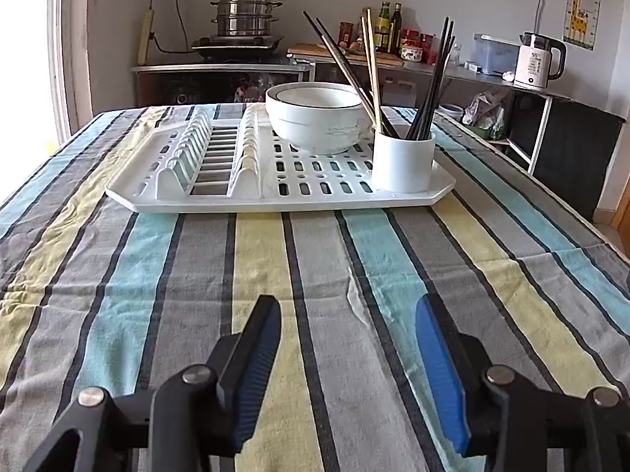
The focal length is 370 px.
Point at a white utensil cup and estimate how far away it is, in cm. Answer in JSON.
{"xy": [400, 162], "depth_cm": 38.2}
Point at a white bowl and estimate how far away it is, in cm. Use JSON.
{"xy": [323, 119], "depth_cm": 42.8}
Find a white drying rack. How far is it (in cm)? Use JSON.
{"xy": [199, 165], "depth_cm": 42.2}
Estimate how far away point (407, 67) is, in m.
1.31
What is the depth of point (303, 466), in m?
0.15
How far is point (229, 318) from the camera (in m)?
0.23
